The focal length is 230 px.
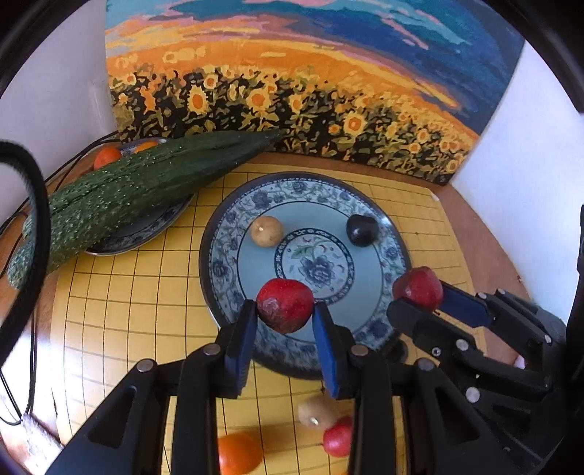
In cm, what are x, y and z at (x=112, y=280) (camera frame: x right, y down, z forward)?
(-13.9, 2.5, 14.2)

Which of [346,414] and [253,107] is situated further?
[253,107]

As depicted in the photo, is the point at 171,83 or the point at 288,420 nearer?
the point at 288,420

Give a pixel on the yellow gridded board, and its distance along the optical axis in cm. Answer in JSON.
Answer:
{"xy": [127, 299], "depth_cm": 13.9}

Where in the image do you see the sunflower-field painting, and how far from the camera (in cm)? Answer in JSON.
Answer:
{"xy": [292, 91], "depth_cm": 18.3}

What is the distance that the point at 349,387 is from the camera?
0.064 meters

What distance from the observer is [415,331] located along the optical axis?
0.094 meters

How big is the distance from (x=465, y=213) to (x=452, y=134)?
14.5 cm

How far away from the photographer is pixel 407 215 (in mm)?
237

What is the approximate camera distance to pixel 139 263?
0.154 metres

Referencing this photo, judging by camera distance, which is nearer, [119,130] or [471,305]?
[471,305]

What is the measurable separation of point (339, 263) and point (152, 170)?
0.544ft

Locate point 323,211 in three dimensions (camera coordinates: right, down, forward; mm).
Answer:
(38, -35, 204)

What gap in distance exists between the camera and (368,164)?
0.884 feet

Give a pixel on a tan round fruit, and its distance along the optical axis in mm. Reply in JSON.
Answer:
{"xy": [266, 231], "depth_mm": 159}

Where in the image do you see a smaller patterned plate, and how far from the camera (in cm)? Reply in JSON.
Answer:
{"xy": [153, 234], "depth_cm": 14.9}

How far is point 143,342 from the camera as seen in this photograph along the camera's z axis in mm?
127

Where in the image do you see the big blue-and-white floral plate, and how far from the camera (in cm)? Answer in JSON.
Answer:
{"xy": [226, 255], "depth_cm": 16.2}

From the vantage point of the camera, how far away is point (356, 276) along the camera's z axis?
7.03 inches

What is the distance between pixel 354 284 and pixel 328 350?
10.4 centimetres

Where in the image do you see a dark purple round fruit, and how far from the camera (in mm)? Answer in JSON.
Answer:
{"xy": [362, 230], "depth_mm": 177}

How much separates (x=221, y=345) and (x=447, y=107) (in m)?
0.335

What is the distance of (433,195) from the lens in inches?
10.69
